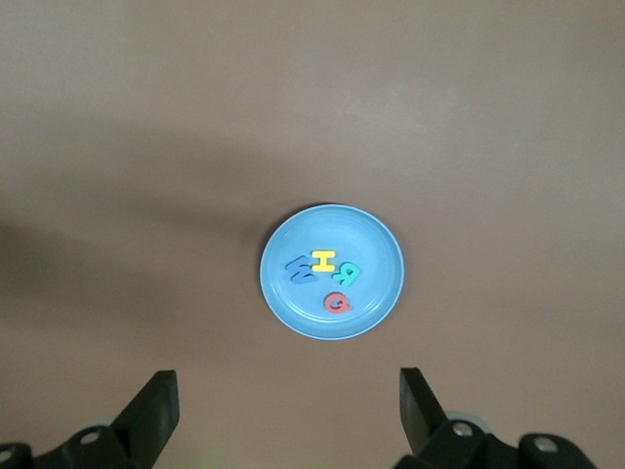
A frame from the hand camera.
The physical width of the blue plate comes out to 19.7cm.
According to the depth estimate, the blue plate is 53.0cm from the camera.
